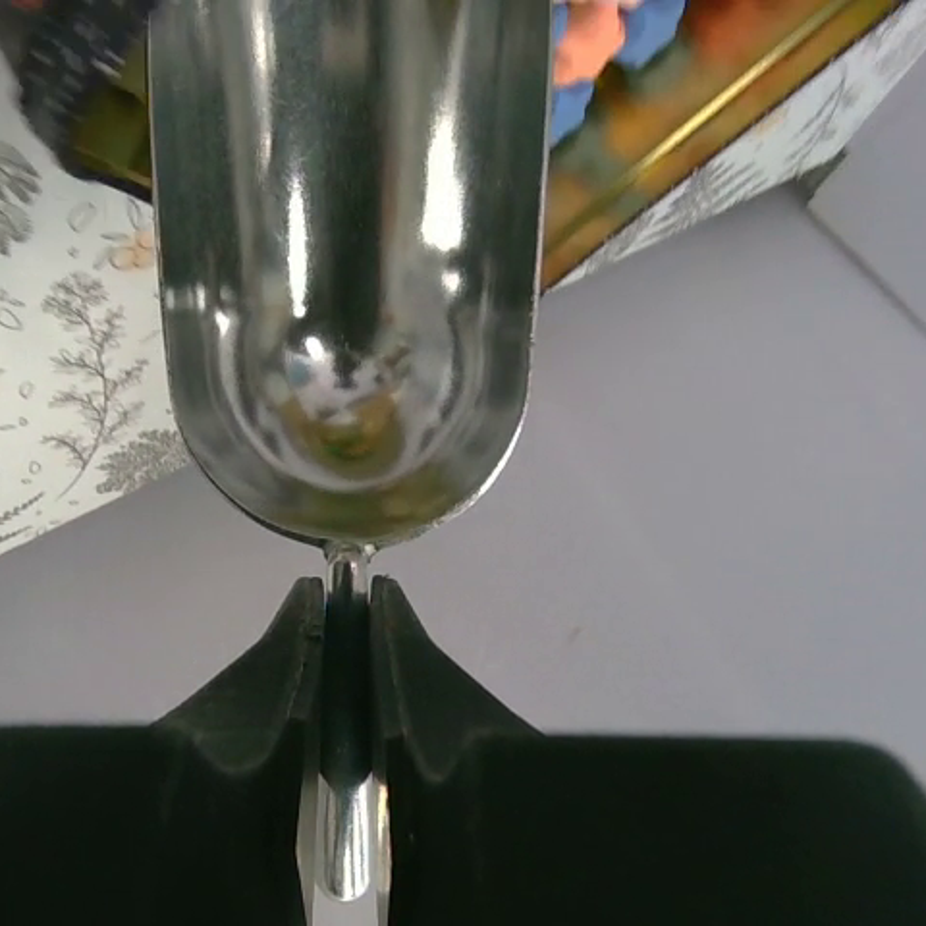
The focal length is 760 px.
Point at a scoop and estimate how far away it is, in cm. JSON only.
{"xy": [354, 145], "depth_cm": 11.1}
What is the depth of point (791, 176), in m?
0.45
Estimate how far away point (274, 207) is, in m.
0.12
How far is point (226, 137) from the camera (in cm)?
11.3
